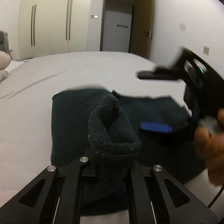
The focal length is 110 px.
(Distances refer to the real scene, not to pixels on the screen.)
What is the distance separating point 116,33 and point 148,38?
4.906 ft

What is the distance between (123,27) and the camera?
8.994 feet

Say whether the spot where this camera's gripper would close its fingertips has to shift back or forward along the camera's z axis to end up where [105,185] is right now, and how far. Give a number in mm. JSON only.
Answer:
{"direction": "back", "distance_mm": 63}

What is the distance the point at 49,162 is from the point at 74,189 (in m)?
0.131

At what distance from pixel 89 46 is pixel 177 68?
9.162 ft

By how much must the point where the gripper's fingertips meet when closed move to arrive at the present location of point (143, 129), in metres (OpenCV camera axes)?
(0.070, -0.002, 0.065)

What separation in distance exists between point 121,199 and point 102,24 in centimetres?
321.5

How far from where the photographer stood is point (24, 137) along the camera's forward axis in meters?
0.166

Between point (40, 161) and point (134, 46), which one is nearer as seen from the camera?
point (40, 161)

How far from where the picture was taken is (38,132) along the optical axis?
0.601 ft

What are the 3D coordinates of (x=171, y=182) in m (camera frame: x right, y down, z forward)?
(0.041, 0.046, 0.051)

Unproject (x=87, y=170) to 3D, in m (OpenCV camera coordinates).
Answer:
(-0.017, 0.042, 0.067)

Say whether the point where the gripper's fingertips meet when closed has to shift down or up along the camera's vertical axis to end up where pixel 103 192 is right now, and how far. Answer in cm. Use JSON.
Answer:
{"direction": "down", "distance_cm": 3.1}

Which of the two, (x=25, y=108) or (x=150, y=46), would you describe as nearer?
(x=25, y=108)

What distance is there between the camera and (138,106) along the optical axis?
0.862 ft

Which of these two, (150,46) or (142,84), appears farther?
(150,46)

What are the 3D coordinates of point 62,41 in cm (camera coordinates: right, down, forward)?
(-99.6, -148.7, 168.5)

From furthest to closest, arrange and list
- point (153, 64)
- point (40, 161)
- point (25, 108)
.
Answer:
point (153, 64)
point (25, 108)
point (40, 161)

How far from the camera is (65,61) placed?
72.6 centimetres

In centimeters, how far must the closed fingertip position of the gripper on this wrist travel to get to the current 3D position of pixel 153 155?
9.9

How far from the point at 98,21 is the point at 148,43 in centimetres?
140.5

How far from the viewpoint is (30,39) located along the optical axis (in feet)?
4.493

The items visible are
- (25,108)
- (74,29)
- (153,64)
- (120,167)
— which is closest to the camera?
(120,167)

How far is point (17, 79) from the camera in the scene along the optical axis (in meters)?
0.431

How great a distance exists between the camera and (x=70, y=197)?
0.126 feet

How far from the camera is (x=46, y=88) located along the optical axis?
13.34 inches

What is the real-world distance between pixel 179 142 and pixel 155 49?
2.360m
